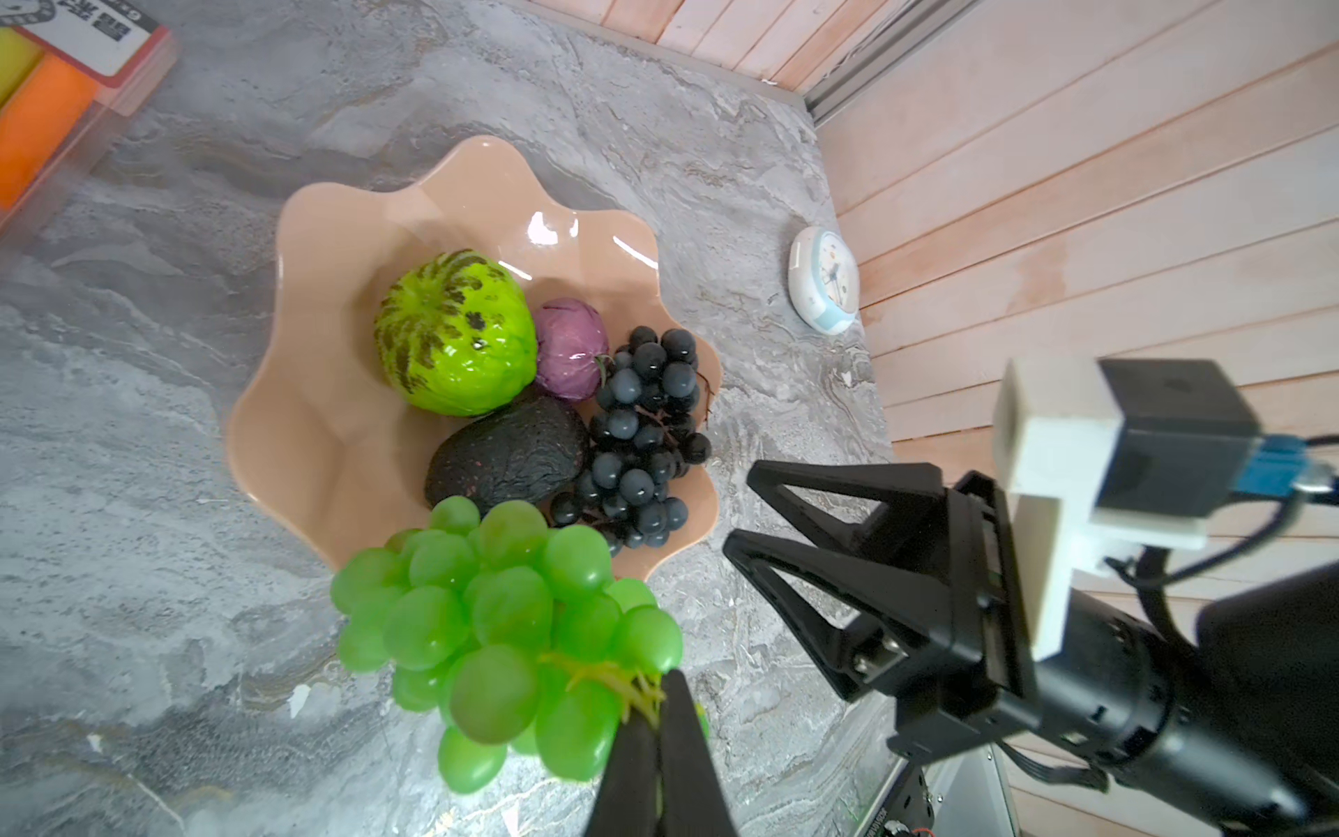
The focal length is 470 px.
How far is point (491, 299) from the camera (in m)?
0.213
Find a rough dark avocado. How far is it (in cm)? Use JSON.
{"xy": [518, 455], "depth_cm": 23.9}
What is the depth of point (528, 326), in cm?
23.2
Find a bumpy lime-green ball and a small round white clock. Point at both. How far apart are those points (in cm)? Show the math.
Bumpy lime-green ball: at (457, 347), depth ≈ 20.6 cm
Small round white clock: at (825, 274), depth ≈ 48.8 cm
Difference in the image plane ≈ 28.9 cm
Depth difference = 48.8 − 20.6 = 28.2 cm
Straight-line distance = √(difference in the image plane² + depth difference²) = √(28.9² + 28.2²) = 40.4 cm
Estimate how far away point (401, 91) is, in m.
0.283
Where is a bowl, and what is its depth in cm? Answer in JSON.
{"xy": [332, 446], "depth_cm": 21.0}
